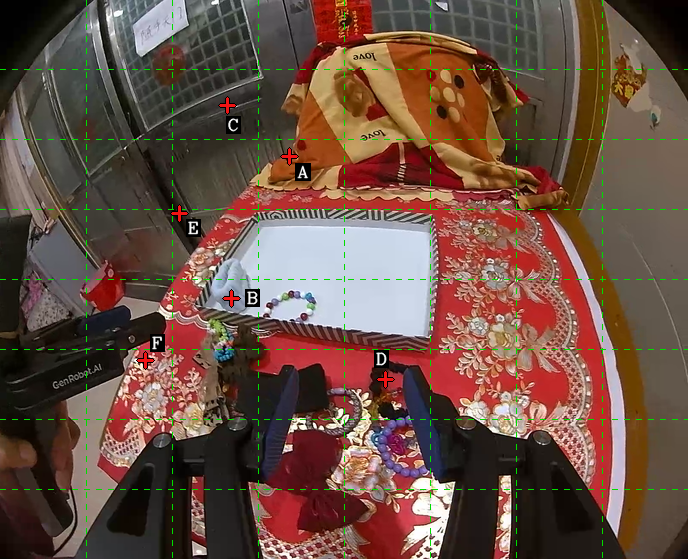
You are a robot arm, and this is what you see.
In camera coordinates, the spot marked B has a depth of thirty-five centimetres.
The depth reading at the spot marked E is one hundred eleven centimetres.
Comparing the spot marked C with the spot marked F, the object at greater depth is the spot marked C.
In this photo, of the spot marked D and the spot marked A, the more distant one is the spot marked A.
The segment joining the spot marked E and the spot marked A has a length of eighty-four centimetres.
